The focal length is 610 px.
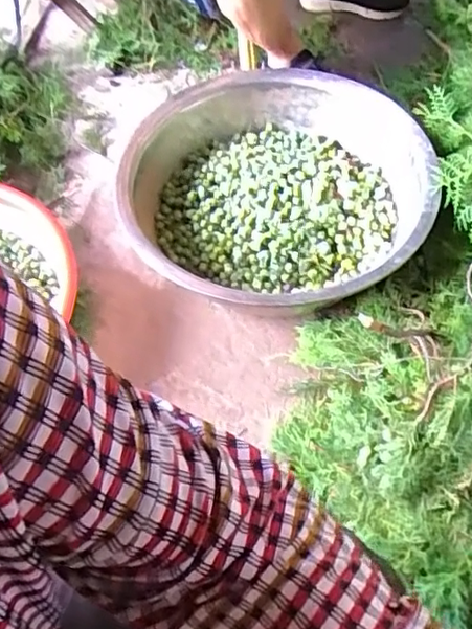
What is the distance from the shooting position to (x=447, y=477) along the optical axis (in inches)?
28.20

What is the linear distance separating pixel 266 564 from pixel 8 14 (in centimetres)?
129.5

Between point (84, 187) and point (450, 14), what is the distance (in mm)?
712

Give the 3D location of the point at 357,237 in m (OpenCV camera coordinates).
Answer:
(0.184, -0.118, 0.906)

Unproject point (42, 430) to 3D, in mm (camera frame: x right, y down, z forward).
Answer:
(-73, 43, 235)

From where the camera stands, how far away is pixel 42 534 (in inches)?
10.11

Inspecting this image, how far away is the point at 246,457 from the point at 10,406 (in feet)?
0.526

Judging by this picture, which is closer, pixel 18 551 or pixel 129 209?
pixel 18 551

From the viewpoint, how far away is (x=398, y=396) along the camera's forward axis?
777 mm

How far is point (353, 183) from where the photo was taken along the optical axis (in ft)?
3.039

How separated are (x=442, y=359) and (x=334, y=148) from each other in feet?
1.321

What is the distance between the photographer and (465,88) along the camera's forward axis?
979 mm

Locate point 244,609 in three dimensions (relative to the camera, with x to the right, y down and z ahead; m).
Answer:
(0.004, 0.144, 0.309)

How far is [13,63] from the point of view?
3.684 ft

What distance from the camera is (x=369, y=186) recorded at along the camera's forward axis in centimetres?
93.4

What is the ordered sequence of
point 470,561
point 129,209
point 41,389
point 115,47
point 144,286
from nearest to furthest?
1. point 41,389
2. point 470,561
3. point 129,209
4. point 144,286
5. point 115,47

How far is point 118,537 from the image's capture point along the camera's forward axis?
270 millimetres

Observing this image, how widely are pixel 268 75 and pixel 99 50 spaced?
15.81 inches

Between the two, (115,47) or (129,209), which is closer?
(129,209)

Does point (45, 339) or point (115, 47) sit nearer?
point (45, 339)

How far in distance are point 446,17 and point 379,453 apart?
2.591 feet

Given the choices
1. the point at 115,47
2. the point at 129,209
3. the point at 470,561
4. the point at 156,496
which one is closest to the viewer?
the point at 156,496

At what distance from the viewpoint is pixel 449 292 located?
0.808m
